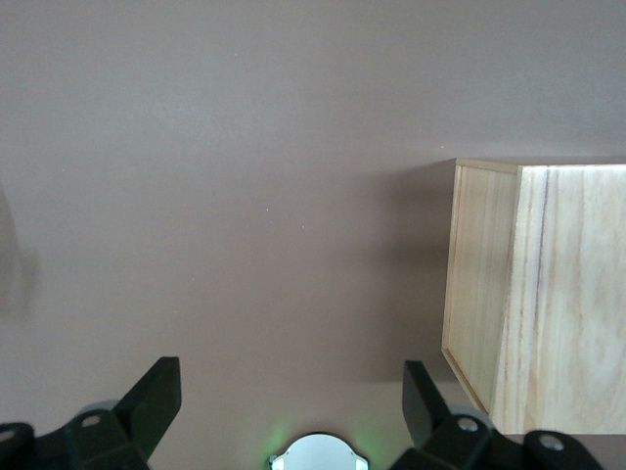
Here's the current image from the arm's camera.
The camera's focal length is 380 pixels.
Query: whether the point at column 317, row 231 is farther from the viewer than the point at column 557, row 415
Yes or no?
Result: yes
Query: Can you tell how far the point at column 354, row 294 is from the camera in cm?
Result: 66.7
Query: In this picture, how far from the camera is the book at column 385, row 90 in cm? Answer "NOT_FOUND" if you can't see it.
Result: NOT_FOUND
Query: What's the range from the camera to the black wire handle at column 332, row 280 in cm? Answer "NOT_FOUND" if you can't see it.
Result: NOT_FOUND
Query: Where in the image do you see the box, and how far from the camera (in cm)? Answer "NOT_FOUND" if you can't see it.
Result: column 548, row 313, 44.5 cm
